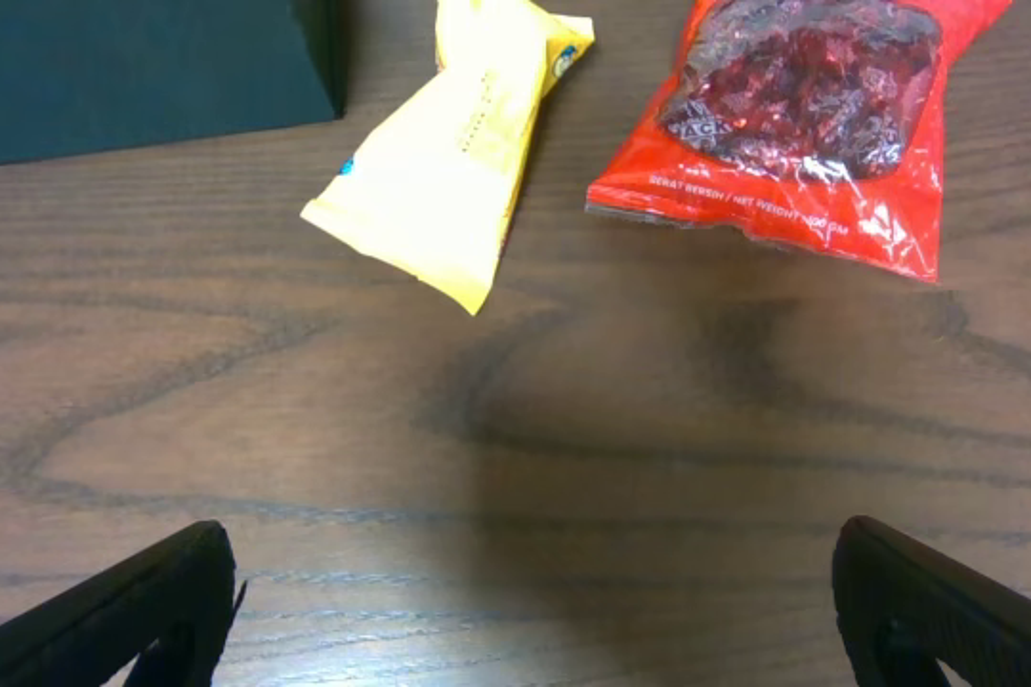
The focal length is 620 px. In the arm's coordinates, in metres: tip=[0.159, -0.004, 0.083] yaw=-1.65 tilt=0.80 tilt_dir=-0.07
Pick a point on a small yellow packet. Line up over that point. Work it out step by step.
Small yellow packet: at (413, 203)
Going straight down, the gripper lands at: (528, 573)
Error right in the picture ≈ -0.039 m
Error up in the picture ≈ 0.114 m
Picture right, in the arm's axes = (cos(yaw), sin(yaw)) = (cos(-1.65), sin(-1.65)) = (-0.079, -0.997)
Picture up, in the arm's axes = (-sin(yaw), cos(yaw)) = (0.997, -0.079)
Move = error right × picture right + error up × picture up = -0.039 × (-0.079, -0.997) + 0.114 × (0.997, -0.079) = (0.117, 0.030) m
Goal = tip + move = (0.159, -0.004) + (0.117, 0.030) = (0.276, 0.026) m
Length of the move = √(0.117² + 0.030²) = 0.121 m
Lined up to begin with (within 0.02 m)? 0.121 ≥ 0.02, so no
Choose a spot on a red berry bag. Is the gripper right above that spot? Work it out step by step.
Red berry bag: at (783, 145)
Going straight down, the gripper lands at: (528, 573)
Error right in the picture ≈ 0.081 m
Error up in the picture ≈ 0.128 m
Picture right, in the arm's axes = (cos(yaw), sin(yaw)) = (cos(-1.65), sin(-1.65)) = (-0.079, -0.997)
Picture up, in the arm's axes = (-sin(yaw), cos(yaw)) = (0.997, -0.079)
Move = error right × picture right + error up × picture up = 0.081 × (-0.079, -0.997) + 0.128 × (0.997, -0.079) = (0.121, -0.091) m
Goal = tip + move = (0.159, -0.004) + (0.121, -0.091) = (0.280, -0.095) m
Length of the move = √(0.121² + (-0.091)²) = 0.151 m
Lined up (within 0.02 m)? 0.151 ≥ 0.02, so no
